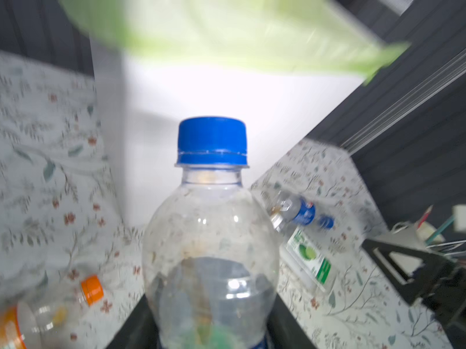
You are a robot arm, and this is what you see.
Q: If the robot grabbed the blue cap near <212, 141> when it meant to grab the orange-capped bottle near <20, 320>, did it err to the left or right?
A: right
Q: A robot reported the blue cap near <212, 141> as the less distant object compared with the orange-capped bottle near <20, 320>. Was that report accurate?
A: yes
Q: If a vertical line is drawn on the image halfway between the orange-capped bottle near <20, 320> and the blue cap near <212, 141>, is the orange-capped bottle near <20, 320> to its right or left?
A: left
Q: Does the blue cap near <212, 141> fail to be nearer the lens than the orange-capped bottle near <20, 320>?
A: no
